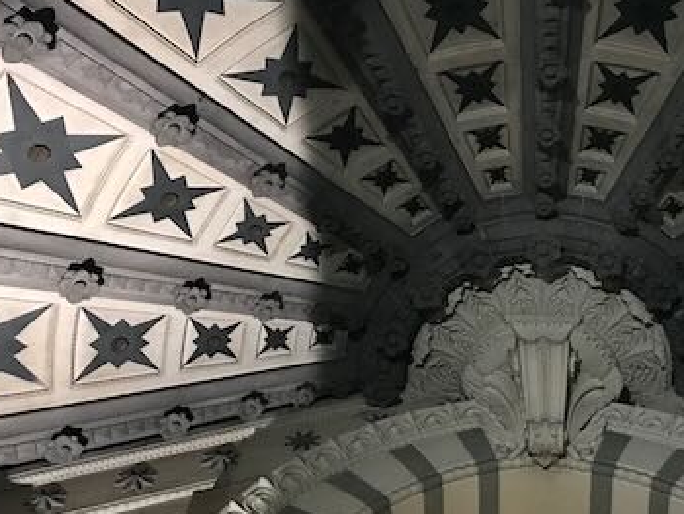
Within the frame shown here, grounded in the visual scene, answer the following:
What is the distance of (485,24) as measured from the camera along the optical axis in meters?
6.49

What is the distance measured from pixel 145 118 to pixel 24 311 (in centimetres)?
129

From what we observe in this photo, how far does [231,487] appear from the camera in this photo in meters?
7.10

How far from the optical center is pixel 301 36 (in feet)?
21.1

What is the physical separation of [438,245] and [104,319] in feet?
6.28

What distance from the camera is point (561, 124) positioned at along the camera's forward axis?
6.93 meters

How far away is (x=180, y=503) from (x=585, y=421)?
2303mm

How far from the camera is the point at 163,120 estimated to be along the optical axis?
651 cm

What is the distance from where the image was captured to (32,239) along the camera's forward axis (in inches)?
269

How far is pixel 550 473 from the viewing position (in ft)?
23.8

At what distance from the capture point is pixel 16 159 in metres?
6.57

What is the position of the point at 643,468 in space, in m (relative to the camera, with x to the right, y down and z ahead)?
(1.70, 1.19, 7.11)

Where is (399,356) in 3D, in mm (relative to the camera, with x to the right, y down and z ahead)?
(339, 581, 7470)

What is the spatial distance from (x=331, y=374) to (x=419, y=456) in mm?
727

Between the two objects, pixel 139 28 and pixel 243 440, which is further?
pixel 243 440

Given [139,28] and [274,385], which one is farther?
[274,385]

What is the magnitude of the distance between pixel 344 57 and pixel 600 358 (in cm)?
234

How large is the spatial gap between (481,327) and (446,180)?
0.92 meters

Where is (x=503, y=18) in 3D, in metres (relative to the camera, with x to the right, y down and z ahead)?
(0.82, -1.21, 6.46)

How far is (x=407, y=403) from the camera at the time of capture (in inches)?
295
